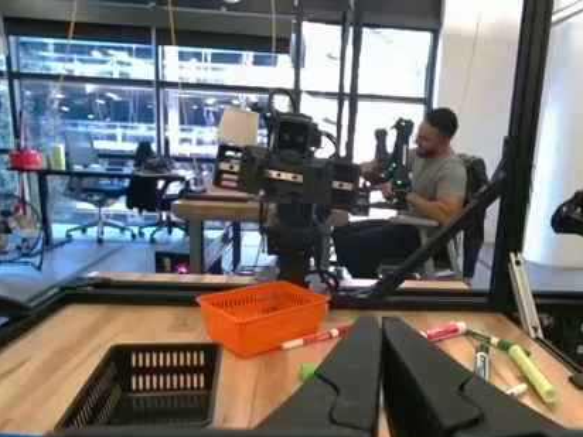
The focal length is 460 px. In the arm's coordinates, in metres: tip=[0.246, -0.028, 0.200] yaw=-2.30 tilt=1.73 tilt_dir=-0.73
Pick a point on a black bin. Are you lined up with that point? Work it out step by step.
Black bin: pixel (153, 381)
Where the gripper would land if it went straight down: below the picture
Gap right in the picture ≈ -0.204 m
Gap up in the picture ≈ 0.342 m
Picture right, in the arm's axes = (cos(yaw), sin(yaw)) = (cos(-2.30), sin(-2.30)) = (-0.666, -0.746)
Picture up, in the arm's axes = (-sin(yaw), cos(yaw)) = (0.746, -0.666)
Move = gap right × picture right + gap up × picture up = -0.204 × (-0.666, -0.746) + 0.342 × (0.746, -0.666) = (0.391, -0.076) m
Target = tip + move = (0.246, -0.028) + (0.391, -0.076) = (0.637, -0.104) m
Length of the move = √(0.391² + (-0.076)²) = 0.398 m
Lined up (within 0.02 m)? 0.398 ≥ 0.02, so no
